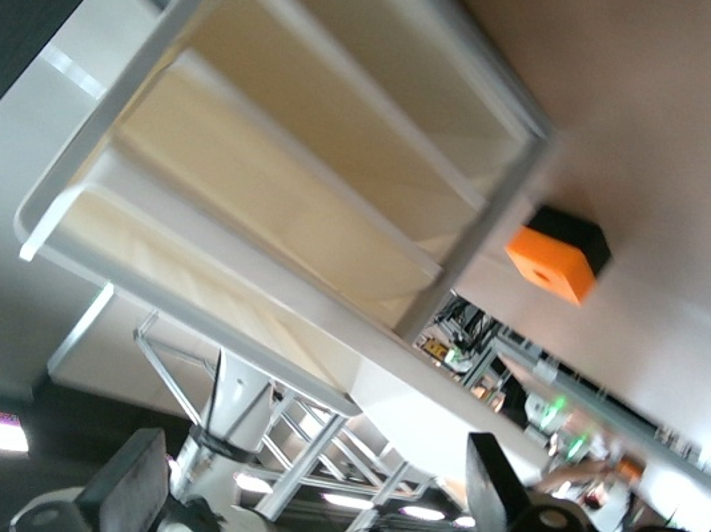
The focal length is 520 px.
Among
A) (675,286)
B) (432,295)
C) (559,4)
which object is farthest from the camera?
(675,286)

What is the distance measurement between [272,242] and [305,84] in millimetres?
114

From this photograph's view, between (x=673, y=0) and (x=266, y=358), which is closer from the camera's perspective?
(x=673, y=0)

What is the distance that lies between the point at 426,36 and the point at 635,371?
82.2 centimetres

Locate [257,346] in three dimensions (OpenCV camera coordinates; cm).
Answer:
(-7.2, 5.9, 37.8)

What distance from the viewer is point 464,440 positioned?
0.332m

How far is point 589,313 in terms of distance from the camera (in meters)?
0.823

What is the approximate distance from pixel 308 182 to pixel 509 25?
174 mm

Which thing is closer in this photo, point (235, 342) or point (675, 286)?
point (235, 342)

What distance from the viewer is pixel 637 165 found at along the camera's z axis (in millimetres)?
393

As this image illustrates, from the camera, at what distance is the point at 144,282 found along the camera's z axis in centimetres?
32.5

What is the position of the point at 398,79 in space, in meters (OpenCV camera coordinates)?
(0.034, -0.146, 0.404)

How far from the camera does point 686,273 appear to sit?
0.491 m

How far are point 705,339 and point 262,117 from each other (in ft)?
1.868

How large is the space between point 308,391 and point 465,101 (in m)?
0.269

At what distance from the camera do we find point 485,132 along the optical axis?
44.1 cm

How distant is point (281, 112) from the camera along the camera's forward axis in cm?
35.5

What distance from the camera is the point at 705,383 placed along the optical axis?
0.743m

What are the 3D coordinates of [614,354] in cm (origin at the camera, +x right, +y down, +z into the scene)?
(47.4, 16.2, 94.7)

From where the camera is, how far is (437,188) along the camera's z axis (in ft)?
1.395

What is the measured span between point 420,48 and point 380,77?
0.037m

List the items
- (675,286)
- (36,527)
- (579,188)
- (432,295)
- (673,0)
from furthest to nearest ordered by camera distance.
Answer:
(675,286) → (579,188) → (432,295) → (673,0) → (36,527)

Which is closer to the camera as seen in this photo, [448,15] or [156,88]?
[156,88]
